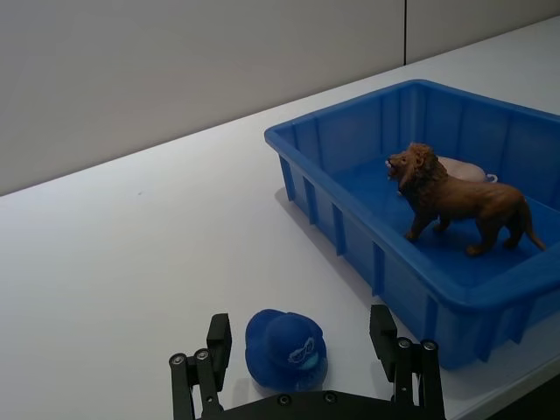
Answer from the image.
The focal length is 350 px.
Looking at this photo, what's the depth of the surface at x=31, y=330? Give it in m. 0.253 meters
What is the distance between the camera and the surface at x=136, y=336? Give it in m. 0.236 meters
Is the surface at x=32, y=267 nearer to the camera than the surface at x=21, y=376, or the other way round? the surface at x=21, y=376
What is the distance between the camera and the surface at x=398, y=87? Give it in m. 0.342 meters
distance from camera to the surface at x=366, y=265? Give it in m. 0.231 meters
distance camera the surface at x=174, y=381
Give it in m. 0.146 meters
